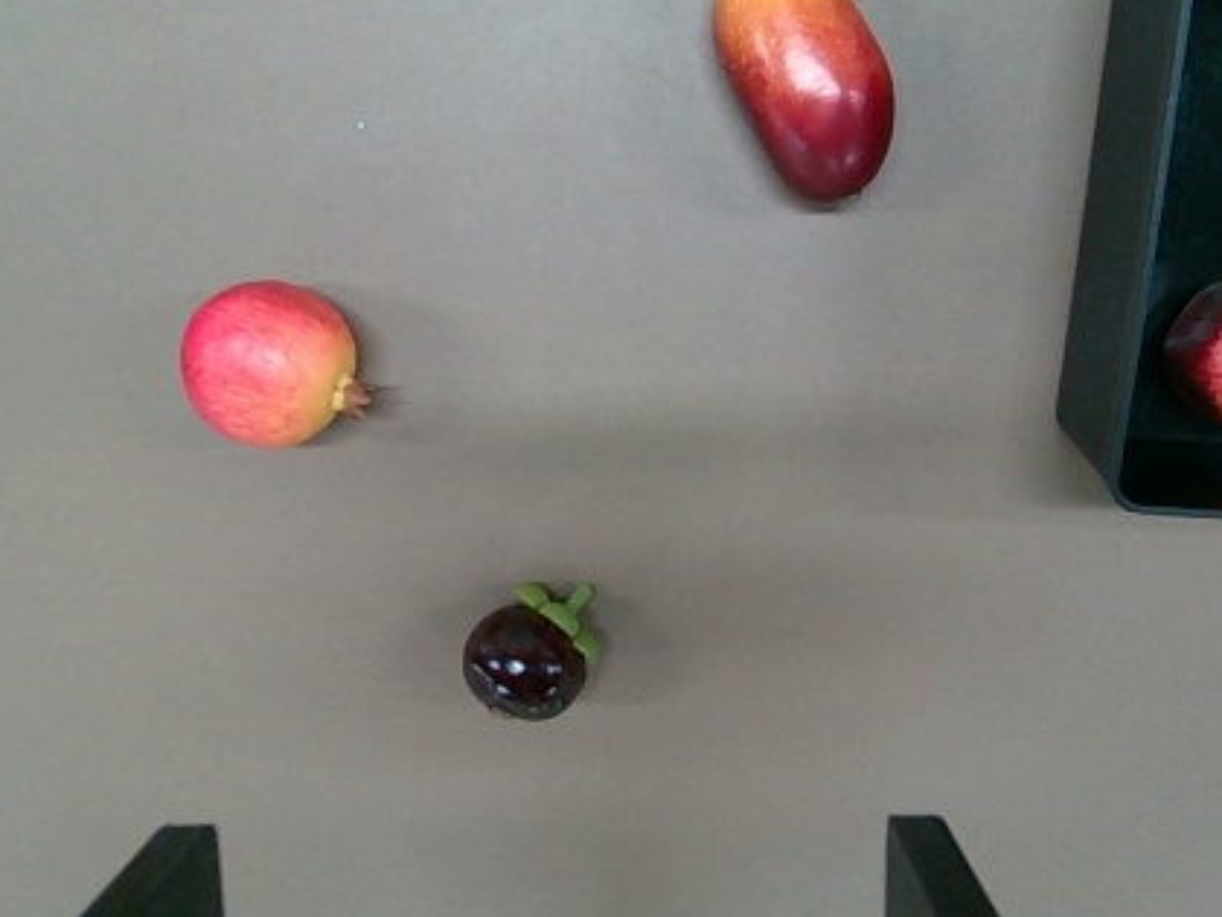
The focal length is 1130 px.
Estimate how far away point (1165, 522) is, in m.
0.572
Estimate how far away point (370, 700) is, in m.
0.608
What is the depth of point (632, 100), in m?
0.529
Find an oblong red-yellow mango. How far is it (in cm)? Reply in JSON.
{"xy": [804, 59], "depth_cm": 47.4}
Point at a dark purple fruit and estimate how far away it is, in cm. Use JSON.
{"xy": [528, 653], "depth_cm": 54.3}
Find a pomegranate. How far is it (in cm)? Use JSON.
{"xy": [274, 362], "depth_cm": 49.8}
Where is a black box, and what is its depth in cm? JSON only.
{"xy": [1124, 179], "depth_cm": 47.9}
